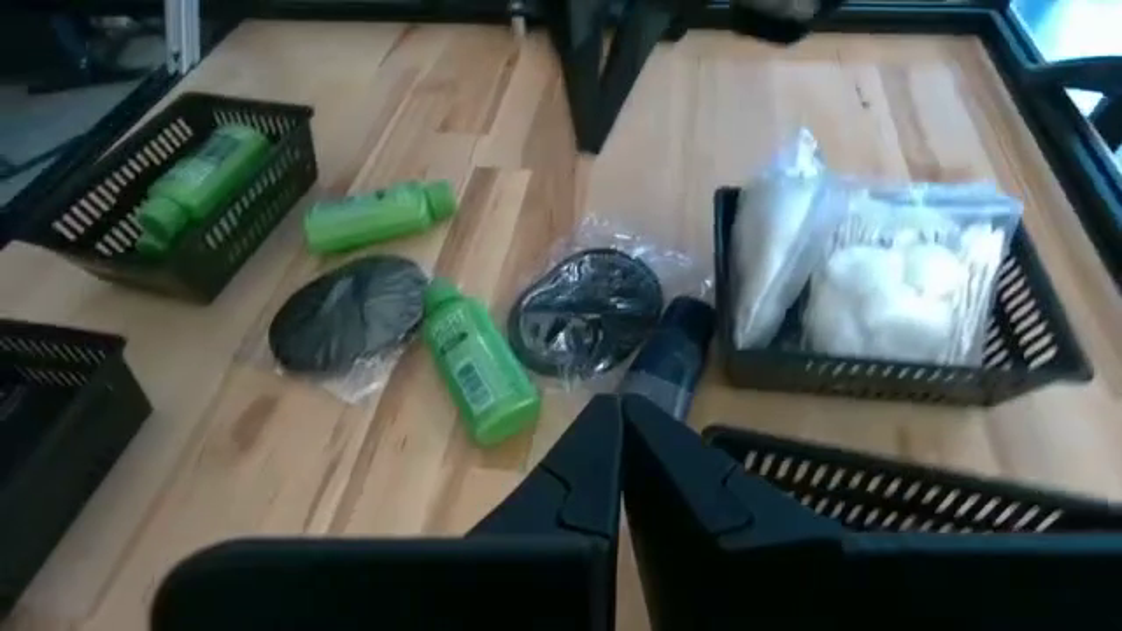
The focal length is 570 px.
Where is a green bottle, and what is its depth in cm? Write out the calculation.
Location: (497, 397)
Opposite edges: (441, 374), (504, 340)
Span in pixels = sqrt((504 - 441)**2 + (374 - 340)**2) = 72 px
True span ~ 3.7 cm
Depth = focal length * true span / span in pixels = 570 * 3.7 / 72 = 29.3 cm
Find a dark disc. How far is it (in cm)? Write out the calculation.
Location: (347, 318)
Opposite edges: (272, 352), (426, 279)
Span in pixels = sqrt((426 - 272)**2 + (352 - 279)**2) = 170 px
True span ~ 9.7 cm
Depth = focal length * true span / span in pixels = 570 * 9.7 / 170 = 32.5 cm
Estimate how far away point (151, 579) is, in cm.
25.8
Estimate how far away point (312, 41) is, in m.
0.562
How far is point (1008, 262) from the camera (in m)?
0.288
